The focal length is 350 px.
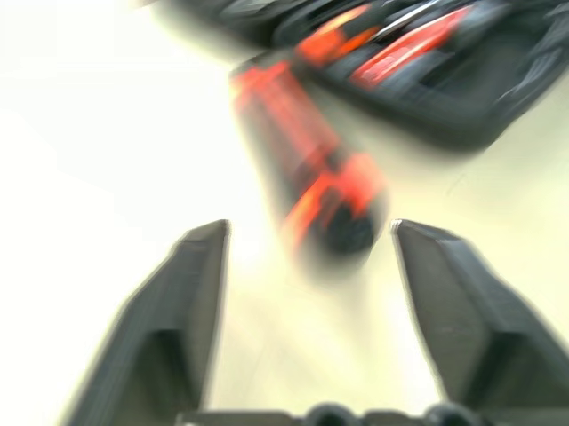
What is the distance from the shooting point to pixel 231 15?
0.707ft

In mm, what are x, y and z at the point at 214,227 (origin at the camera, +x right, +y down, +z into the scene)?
(-18, 3, 89)

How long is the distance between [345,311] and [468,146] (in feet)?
0.324

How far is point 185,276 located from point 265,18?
0.188m

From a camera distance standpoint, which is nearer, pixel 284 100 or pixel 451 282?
pixel 451 282

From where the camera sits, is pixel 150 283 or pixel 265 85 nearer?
pixel 150 283

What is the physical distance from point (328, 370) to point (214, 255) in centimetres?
5.2

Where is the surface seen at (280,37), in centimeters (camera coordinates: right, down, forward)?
(-0.2, -10.2, 20.2)

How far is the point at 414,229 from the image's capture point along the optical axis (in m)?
0.093

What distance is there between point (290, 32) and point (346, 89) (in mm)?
54

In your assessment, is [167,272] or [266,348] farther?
[266,348]

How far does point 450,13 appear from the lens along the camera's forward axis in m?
0.198

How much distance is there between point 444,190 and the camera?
0.148 metres

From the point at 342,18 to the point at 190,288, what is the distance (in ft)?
0.609

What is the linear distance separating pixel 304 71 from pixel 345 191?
0.295 feet

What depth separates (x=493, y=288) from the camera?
0.066 m

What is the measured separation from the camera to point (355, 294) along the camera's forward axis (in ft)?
0.387

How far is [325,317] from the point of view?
0.373 ft

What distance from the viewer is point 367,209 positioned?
5.13 inches

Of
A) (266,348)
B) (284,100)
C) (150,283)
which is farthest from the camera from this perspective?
(284,100)

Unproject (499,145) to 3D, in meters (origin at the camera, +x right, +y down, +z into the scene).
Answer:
(0.100, -0.033, 0.163)

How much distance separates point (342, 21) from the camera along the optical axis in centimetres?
19.3

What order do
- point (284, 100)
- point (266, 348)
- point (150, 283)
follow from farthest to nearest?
1. point (284, 100)
2. point (266, 348)
3. point (150, 283)
